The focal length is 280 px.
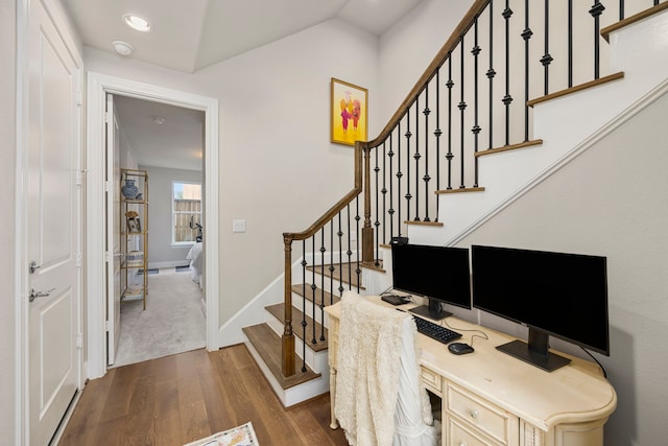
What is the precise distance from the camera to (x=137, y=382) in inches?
89.0

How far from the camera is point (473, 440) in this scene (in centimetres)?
105

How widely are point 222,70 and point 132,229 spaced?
302 centimetres

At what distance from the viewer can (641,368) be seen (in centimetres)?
109

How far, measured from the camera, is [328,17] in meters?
3.34

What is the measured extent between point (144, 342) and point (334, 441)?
7.75 feet

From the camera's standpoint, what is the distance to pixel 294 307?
2891 mm

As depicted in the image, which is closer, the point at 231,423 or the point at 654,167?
the point at 654,167

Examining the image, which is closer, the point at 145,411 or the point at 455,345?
the point at 455,345

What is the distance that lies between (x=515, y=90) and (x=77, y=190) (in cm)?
360

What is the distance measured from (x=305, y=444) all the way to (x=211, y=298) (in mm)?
1605

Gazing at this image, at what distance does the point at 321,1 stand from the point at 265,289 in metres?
2.96

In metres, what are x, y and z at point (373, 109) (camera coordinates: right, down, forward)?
(0.53, -1.55, 3.87)

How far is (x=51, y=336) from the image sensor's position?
1672 millimetres

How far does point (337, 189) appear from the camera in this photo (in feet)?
11.6

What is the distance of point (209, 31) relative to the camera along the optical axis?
2252 mm

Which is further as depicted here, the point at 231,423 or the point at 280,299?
the point at 280,299

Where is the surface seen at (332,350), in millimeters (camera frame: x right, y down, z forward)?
(-10, 787, 1762)

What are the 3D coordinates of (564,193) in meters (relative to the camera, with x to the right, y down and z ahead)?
(1.04, -0.13, 1.29)

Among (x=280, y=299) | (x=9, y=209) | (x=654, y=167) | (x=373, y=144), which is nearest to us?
(x=654, y=167)

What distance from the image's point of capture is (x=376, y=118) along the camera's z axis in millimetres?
3895

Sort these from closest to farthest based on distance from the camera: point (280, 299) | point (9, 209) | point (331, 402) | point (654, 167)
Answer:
point (654, 167)
point (9, 209)
point (331, 402)
point (280, 299)

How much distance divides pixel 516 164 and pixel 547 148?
0.48 ft
